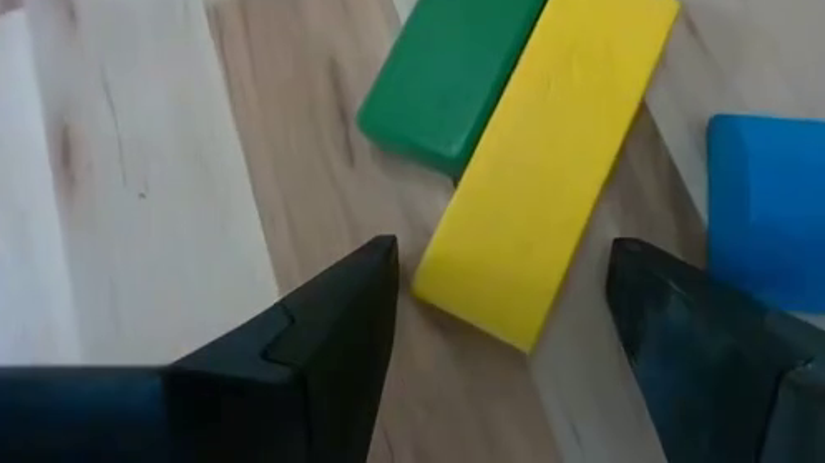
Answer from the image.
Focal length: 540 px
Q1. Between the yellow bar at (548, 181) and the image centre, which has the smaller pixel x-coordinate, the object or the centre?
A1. the centre

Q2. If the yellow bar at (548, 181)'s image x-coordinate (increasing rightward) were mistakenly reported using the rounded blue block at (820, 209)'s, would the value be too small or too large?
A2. too large

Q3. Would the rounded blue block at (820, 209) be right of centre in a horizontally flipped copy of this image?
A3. no

